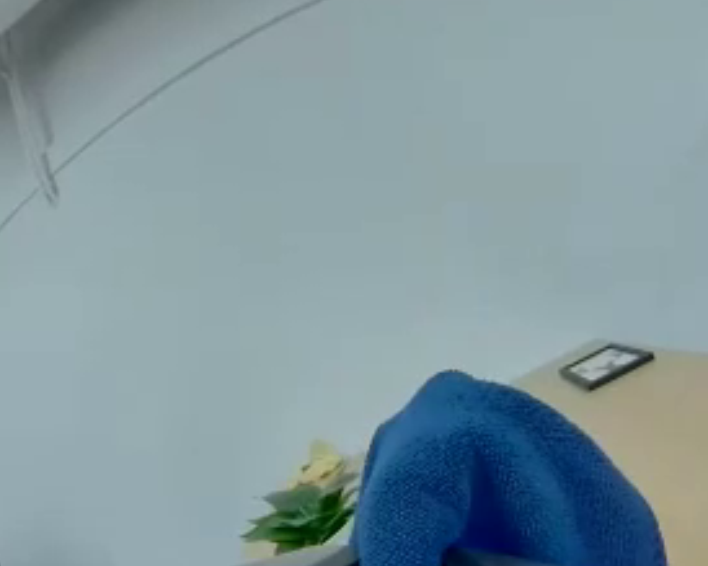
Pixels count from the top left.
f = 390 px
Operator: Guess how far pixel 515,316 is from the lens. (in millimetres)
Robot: About 1031mm.
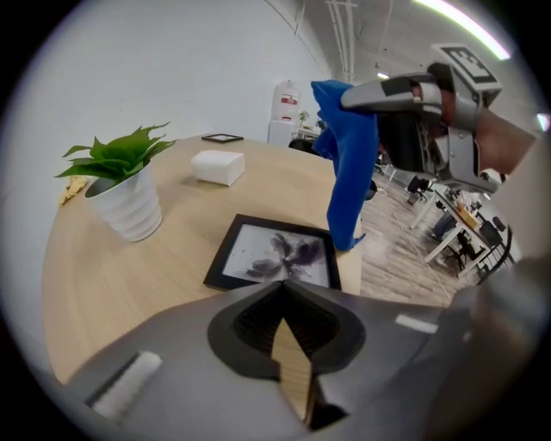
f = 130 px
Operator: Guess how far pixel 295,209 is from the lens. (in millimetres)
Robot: About 247mm.
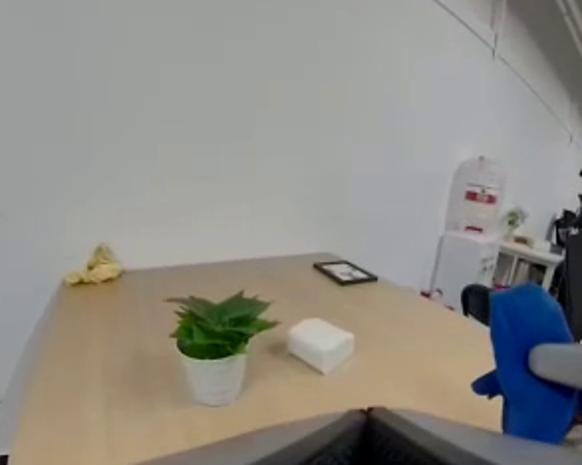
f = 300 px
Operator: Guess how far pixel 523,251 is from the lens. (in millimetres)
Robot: About 1863mm.
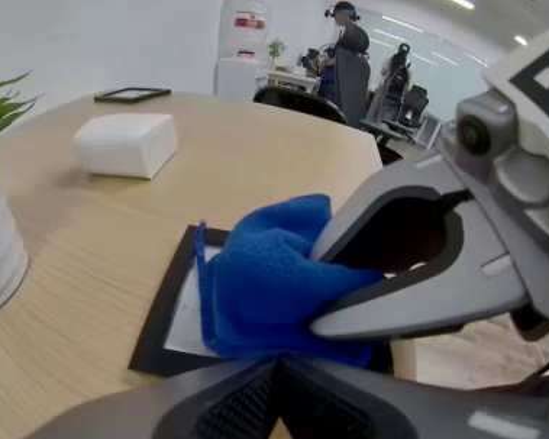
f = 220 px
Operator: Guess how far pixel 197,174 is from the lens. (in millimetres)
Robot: About 258mm.
